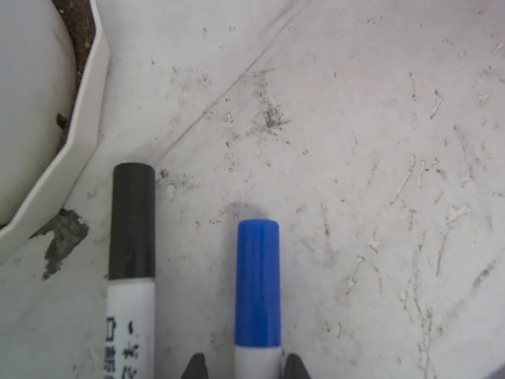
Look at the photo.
Query: In a horizontally flipped copy of this photo, which side would the black cap at (x=133, y=176) be on compared with the blue cap at (x=259, y=232), right or left?
Result: right
Query: If your gaze crosses the photo side to side and lands on the blue cap at (x=259, y=232) later than the black cap at (x=133, y=176), which edge is it heading toward, left or right?
Result: right
